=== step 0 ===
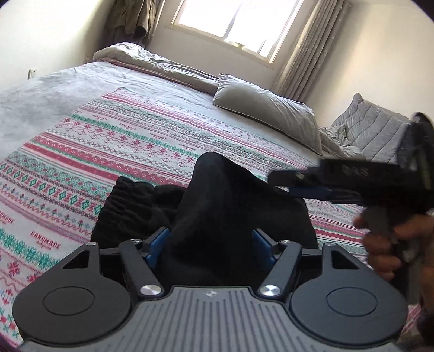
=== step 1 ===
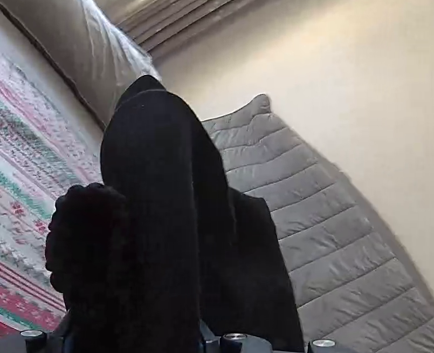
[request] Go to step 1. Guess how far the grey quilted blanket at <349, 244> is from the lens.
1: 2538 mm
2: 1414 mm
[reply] 2
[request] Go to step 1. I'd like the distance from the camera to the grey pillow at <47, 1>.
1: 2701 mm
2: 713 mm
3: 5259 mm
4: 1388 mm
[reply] 2
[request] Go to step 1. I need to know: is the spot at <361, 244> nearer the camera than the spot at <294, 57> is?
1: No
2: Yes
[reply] 2
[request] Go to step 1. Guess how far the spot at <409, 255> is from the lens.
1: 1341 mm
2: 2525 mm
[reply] 1
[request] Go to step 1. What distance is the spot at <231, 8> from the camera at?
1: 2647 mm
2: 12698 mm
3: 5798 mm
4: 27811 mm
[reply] 1
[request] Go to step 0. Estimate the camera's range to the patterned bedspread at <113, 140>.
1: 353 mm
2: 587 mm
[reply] 1
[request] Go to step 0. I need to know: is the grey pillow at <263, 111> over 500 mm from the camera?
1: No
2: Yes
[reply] 2
